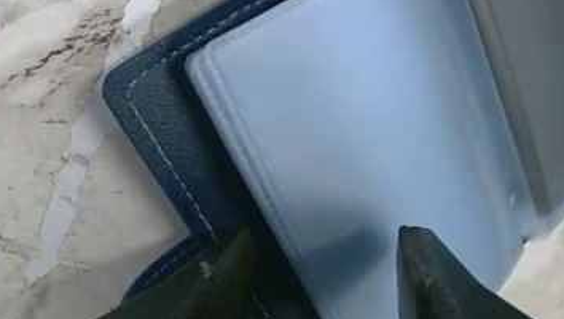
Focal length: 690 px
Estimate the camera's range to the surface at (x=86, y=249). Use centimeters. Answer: 15 cm
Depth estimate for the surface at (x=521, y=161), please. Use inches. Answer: 7 in
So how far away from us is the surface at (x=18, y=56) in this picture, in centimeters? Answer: 14 cm
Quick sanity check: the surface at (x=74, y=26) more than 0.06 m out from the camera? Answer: yes
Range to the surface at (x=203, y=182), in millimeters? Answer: 147 mm
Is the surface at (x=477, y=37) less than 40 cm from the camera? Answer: yes
